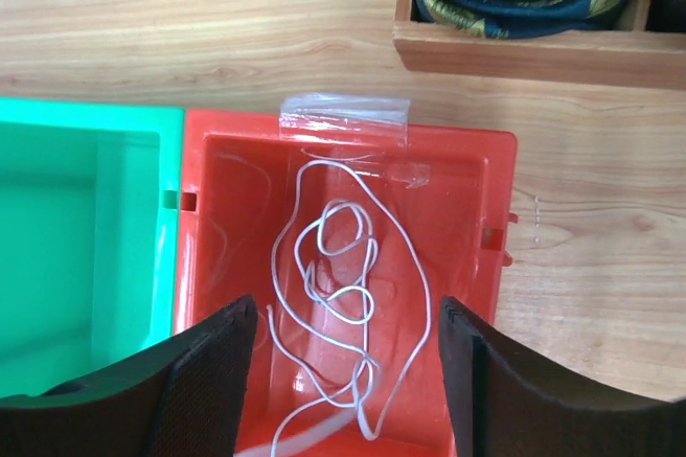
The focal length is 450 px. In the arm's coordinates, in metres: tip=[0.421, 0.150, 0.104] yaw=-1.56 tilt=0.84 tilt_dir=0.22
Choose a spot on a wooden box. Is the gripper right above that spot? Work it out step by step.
Wooden box: at (596, 58)
Spot straight below the gripper: (392, 277)
Offset right in the image ≈ 0.085 m
Offset up in the image ≈ 0.091 m
Image right, in the arm's axes = (cos(yaw), sin(yaw)) = (cos(-1.56), sin(-1.56)) = (0.011, -1.000)
Image up, in the arm's axes = (-sin(yaw), cos(yaw)) = (1.000, 0.011)
Move = offset right · image right + offset up · image up = 0.085 · (0.011, -1.000) + 0.091 · (1.000, 0.011) = (0.092, -0.084) m
Goal = tip + move = (0.421, 0.150) + (0.092, -0.084) = (0.513, 0.066) m
Distance to move = √(0.092² + (-0.084)²) = 0.125 m
Lined up (within 0.02 m)? 0.125 ≥ 0.02, so no
